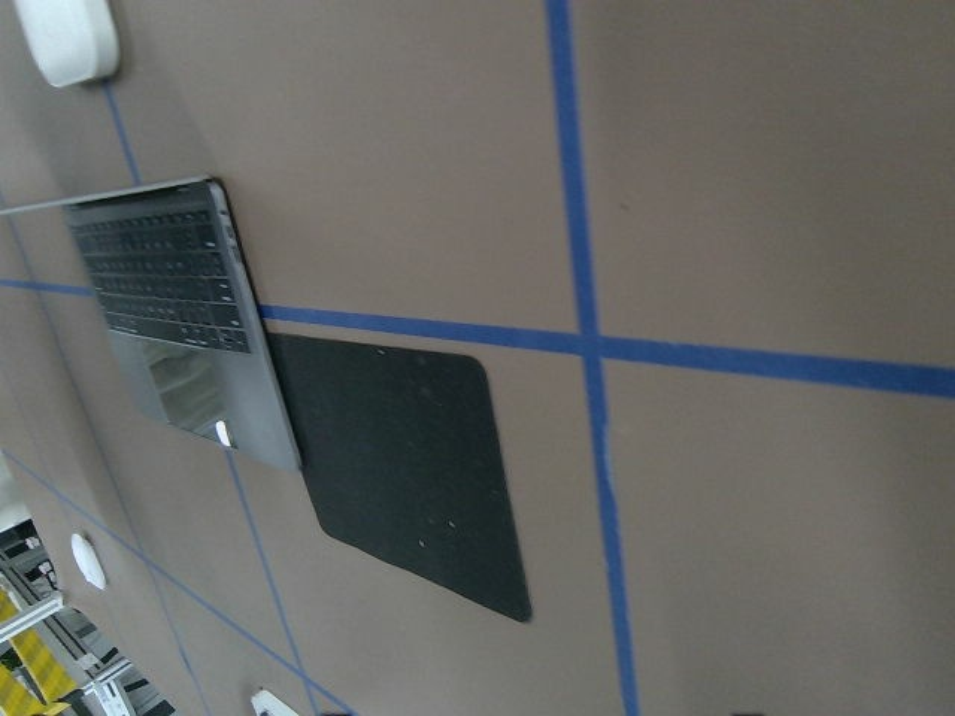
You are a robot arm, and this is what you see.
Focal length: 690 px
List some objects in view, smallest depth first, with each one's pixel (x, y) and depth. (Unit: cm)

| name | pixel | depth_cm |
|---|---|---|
| black mouse pad | [402, 460] | 41.2 |
| gray laptop | [167, 273] | 51.8 |

